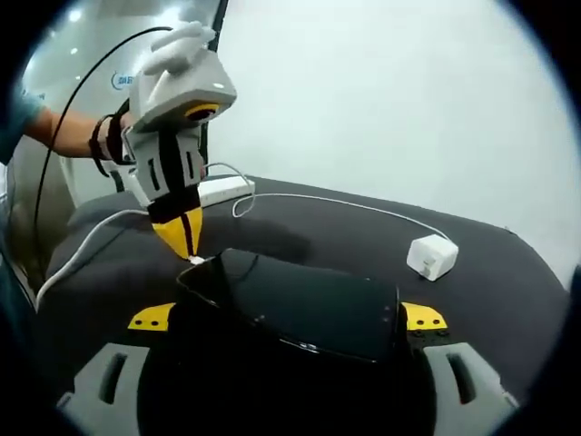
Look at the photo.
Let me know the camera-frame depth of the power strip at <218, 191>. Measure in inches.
14.5
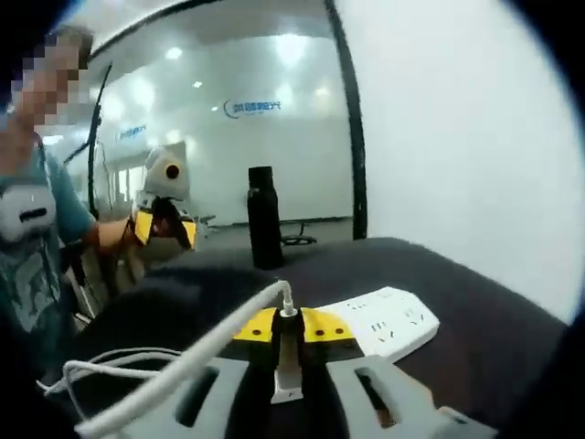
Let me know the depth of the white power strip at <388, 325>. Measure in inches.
6.0
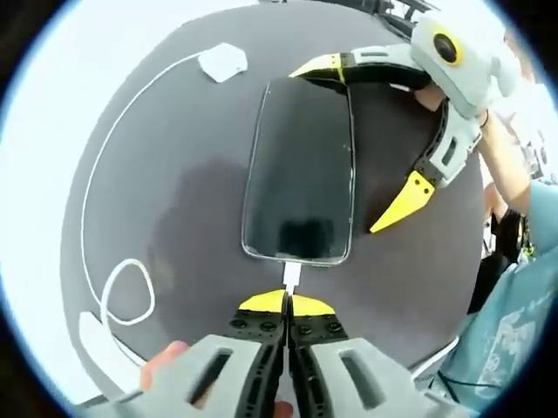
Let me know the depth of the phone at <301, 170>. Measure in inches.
5.2
